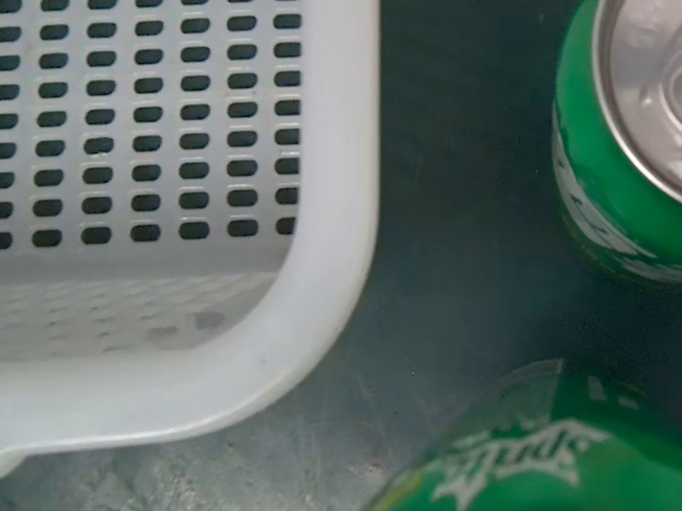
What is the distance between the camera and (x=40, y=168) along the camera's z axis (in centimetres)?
25.7

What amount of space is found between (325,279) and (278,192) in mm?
119

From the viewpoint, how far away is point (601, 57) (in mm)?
104

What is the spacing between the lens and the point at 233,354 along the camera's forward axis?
0.121 meters

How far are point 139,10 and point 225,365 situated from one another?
173 millimetres

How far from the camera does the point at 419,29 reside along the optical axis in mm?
232

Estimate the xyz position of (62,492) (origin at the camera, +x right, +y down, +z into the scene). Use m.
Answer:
(-0.087, 0.074, 0.248)

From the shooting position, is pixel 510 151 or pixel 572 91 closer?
pixel 572 91

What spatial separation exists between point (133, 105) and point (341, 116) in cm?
14.9

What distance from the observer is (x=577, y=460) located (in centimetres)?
6.7

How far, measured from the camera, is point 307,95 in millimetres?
124

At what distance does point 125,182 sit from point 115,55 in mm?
44

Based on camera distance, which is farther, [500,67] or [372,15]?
[500,67]

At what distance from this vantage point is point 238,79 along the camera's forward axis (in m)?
0.246

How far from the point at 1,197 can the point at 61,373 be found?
14.7 centimetres

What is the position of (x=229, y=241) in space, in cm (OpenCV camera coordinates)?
(-3.4, -0.5, 23.5)

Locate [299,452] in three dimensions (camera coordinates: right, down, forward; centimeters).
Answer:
(-1.1, 6.3, 22.7)

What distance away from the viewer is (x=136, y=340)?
143 mm

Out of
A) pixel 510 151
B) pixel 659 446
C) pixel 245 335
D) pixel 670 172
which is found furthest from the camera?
pixel 510 151

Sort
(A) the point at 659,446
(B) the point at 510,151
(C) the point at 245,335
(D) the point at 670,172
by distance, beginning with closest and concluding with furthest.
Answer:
(A) the point at 659,446
(D) the point at 670,172
(C) the point at 245,335
(B) the point at 510,151

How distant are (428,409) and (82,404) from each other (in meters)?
0.118

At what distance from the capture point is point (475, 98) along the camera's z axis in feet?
0.732

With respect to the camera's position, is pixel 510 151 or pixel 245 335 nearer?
pixel 245 335
